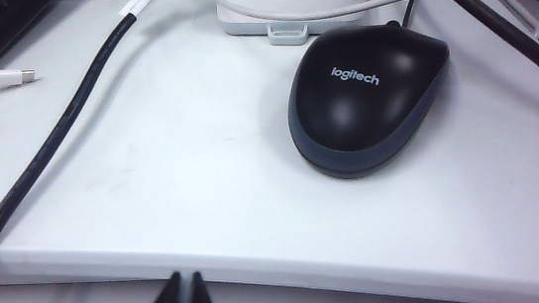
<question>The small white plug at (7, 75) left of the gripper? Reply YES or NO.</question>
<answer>YES</answer>
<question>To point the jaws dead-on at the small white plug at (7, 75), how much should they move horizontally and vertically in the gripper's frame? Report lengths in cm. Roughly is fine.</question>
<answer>12 centimetres to the left and 4 centimetres down</answer>
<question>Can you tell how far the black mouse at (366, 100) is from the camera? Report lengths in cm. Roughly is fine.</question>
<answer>19 centimetres</answer>
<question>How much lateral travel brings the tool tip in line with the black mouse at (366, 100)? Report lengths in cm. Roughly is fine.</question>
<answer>6 centimetres to the right</answer>
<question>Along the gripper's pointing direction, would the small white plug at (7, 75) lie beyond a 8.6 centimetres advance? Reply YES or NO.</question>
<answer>YES</answer>
